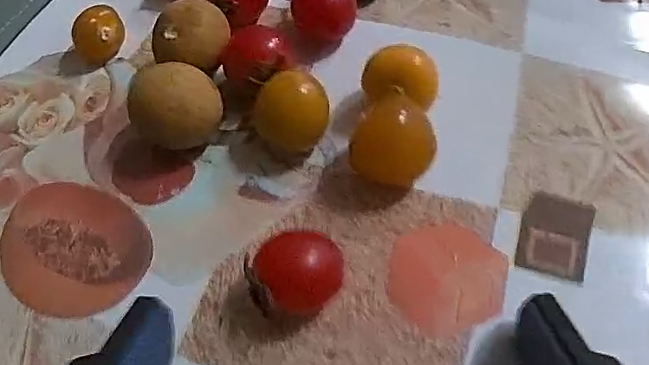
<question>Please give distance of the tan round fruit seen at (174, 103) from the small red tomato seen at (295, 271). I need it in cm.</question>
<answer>5.8</answer>
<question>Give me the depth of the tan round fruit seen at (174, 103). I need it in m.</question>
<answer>0.138</answer>
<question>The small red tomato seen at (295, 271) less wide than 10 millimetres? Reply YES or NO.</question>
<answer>NO</answer>
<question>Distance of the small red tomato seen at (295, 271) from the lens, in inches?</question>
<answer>4.4</answer>
